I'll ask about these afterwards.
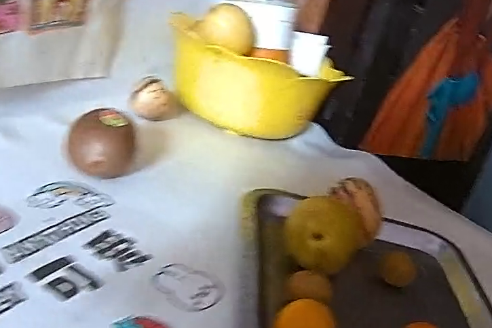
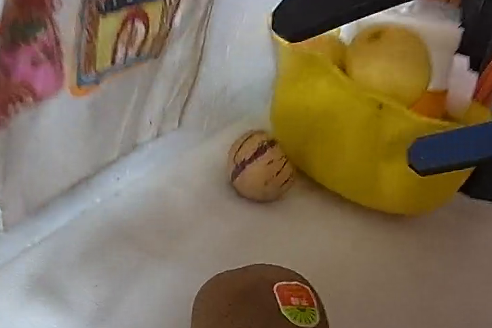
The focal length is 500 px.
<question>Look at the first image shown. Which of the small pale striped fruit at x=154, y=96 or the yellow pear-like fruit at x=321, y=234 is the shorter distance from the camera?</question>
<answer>yellow pear-like fruit</answer>
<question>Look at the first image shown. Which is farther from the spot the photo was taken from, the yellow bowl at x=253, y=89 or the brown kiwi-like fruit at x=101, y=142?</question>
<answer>yellow bowl</answer>
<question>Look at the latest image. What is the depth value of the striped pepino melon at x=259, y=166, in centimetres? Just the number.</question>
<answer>32.1</answer>
